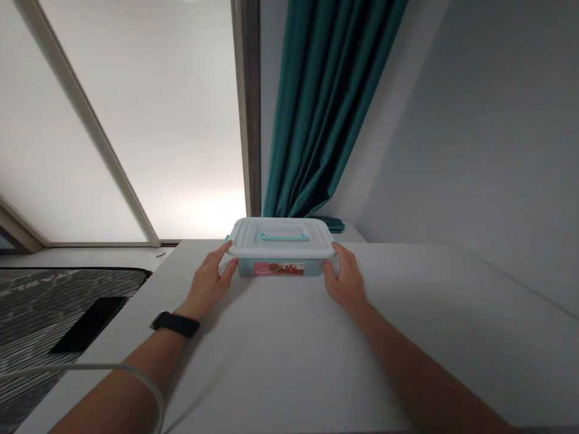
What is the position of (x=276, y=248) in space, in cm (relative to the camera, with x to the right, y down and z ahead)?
(-2.7, 8.9, 39.6)

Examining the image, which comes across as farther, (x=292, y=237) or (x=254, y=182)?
(x=254, y=182)

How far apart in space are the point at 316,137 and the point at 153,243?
157.4 centimetres

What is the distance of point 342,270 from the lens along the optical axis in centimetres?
37.2

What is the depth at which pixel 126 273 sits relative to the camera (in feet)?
2.115

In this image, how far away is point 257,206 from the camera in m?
1.185

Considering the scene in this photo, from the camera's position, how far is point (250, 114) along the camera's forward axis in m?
0.837

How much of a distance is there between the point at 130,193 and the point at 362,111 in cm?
138.7

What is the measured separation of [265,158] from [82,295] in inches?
39.34

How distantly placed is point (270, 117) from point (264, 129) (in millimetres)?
70

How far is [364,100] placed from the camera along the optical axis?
721mm

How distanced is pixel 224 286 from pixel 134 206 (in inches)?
51.06

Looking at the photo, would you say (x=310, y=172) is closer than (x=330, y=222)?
Yes

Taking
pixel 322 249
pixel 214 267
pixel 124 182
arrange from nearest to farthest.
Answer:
pixel 214 267, pixel 322 249, pixel 124 182

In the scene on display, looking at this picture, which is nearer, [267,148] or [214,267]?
[214,267]

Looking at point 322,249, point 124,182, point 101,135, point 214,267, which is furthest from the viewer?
point 124,182

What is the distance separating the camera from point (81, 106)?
0.776 metres

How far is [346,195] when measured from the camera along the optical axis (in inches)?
48.51

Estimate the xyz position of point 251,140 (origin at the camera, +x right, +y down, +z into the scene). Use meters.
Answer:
(-0.186, -0.500, 0.914)

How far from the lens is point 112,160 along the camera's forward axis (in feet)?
3.183

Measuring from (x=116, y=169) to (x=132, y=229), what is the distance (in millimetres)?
612

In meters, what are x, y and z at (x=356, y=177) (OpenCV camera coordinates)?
(0.406, -0.322, 1.166)

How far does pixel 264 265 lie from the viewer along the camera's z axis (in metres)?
0.422
